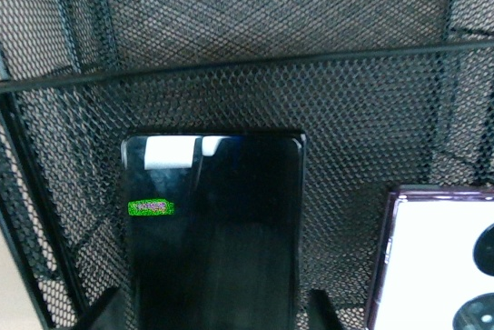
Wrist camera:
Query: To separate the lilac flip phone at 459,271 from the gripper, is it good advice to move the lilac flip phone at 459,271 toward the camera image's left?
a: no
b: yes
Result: a
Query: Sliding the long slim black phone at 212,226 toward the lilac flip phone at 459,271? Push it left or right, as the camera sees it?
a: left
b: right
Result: b
